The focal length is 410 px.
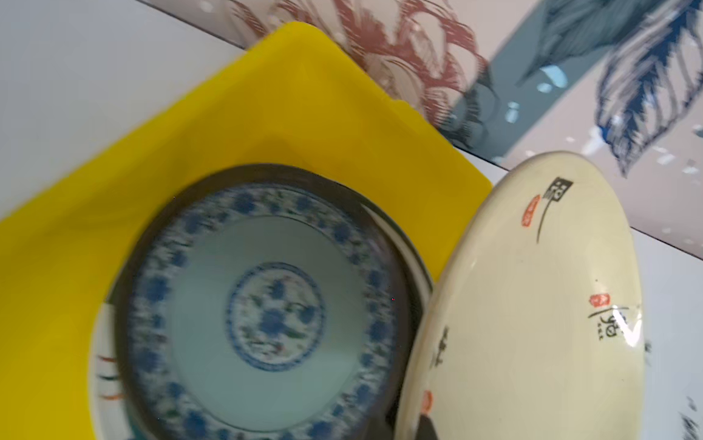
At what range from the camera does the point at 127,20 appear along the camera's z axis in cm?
32.5

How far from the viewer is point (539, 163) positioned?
0.449 ft

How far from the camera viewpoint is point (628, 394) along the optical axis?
6.82 inches

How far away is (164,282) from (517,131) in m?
0.35

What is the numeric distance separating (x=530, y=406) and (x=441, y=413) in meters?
0.05

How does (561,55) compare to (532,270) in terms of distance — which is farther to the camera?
(561,55)

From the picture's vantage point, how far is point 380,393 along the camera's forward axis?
9.05 inches

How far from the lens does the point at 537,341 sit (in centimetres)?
14.8

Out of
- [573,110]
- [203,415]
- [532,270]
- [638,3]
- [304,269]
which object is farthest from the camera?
[573,110]

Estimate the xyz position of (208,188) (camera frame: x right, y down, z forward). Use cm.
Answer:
(-7.4, -1.6, 22.6)

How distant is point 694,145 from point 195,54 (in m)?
0.49

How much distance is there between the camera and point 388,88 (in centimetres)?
38.8

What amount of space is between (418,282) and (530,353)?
0.12m

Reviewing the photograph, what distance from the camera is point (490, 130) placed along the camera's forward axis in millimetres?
411

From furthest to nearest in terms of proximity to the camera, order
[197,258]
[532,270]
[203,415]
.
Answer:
1. [197,258]
2. [203,415]
3. [532,270]

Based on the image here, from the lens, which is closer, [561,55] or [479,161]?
[561,55]

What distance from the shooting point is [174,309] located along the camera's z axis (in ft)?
0.68

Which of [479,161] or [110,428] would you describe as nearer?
[110,428]

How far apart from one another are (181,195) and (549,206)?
174mm

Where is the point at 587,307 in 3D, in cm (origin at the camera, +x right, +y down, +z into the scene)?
(10.3, 3.5, 16.8)

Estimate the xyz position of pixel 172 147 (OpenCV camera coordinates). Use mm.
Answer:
(-85, -33, 207)

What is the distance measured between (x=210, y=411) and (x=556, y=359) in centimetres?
15.5

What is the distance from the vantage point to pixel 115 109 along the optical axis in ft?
0.97
